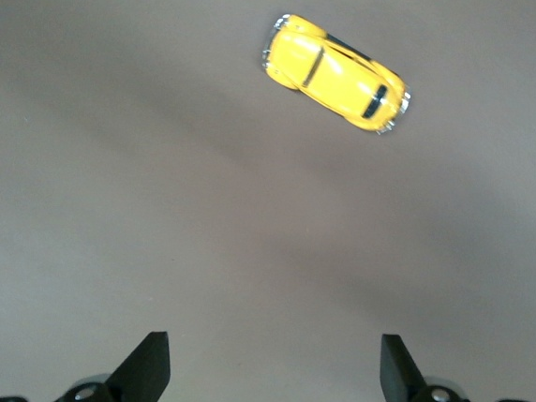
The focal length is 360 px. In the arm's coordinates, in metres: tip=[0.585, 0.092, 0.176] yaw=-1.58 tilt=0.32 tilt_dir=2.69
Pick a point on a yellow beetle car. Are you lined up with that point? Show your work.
Yellow beetle car: at (309, 61)
Going straight down, the gripper lands at: (314, 201)
Gap right in the picture: about -0.001 m
Gap up in the picture: about 0.116 m
Picture right, in the arm's axes = (cos(yaw), sin(yaw)) = (cos(-1.58), sin(-1.58)) = (-0.009, -1.000)
Picture up, in the arm's axes = (-sin(yaw), cos(yaw)) = (1.000, -0.009)
Move = gap right * picture right + gap up * picture up = -0.001 * (-0.009, -1.000) + 0.116 * (1.000, -0.009) = (0.116, 0.000) m
Goal = tip + move = (0.585, 0.092) + (0.116, 0.000) = (0.701, 0.092) m
Distance to move = sqrt(0.116^2 + 0.000^2) = 0.116 m
Lined up (within 0.02 m)? 0.116 >= 0.02, so no
